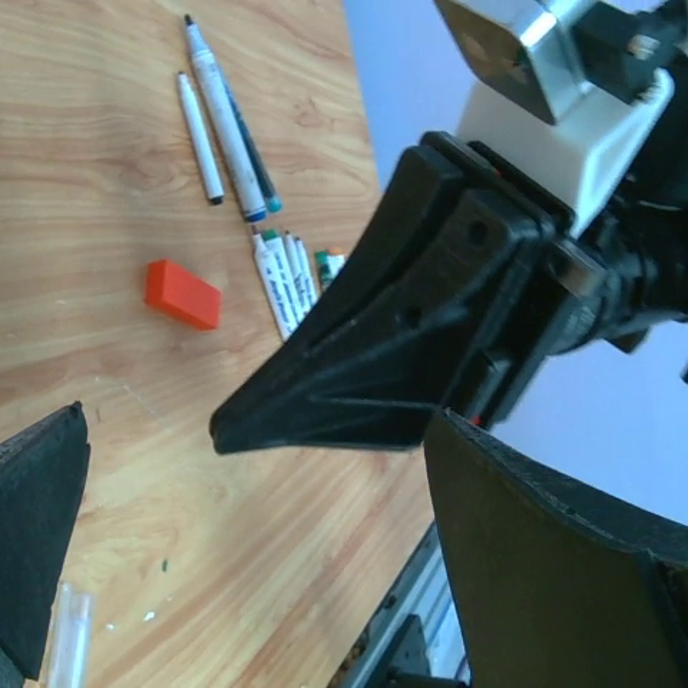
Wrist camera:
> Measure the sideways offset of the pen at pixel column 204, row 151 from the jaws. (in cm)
My estimate is 3.7 centimeters left.
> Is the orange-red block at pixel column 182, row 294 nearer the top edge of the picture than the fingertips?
Yes.
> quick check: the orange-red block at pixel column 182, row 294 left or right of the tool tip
Confirmed: left.
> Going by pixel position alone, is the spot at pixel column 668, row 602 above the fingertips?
No.
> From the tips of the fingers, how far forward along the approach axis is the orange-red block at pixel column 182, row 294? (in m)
Still 0.159 meters.
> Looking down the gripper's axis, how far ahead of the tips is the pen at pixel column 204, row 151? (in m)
The pen at pixel column 204, row 151: 0.264 meters.
